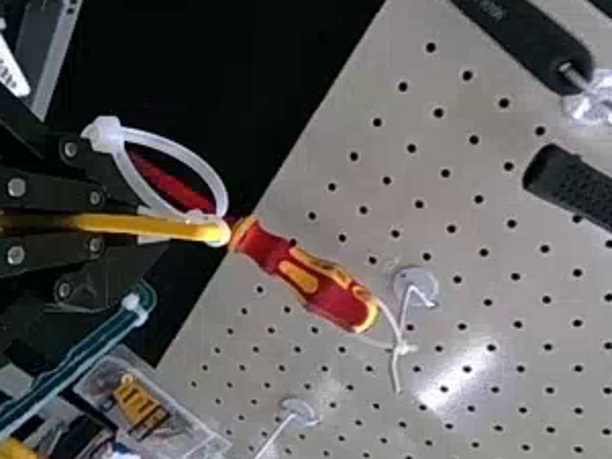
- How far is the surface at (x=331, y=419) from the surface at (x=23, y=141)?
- 0.375 m
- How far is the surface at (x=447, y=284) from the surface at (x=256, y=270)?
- 0.158 m
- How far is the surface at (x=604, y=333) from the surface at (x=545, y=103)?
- 0.174 m
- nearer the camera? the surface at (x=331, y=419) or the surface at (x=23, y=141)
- the surface at (x=23, y=141)
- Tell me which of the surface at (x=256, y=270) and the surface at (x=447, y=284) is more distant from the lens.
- the surface at (x=256, y=270)
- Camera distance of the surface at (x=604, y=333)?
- 0.301 m
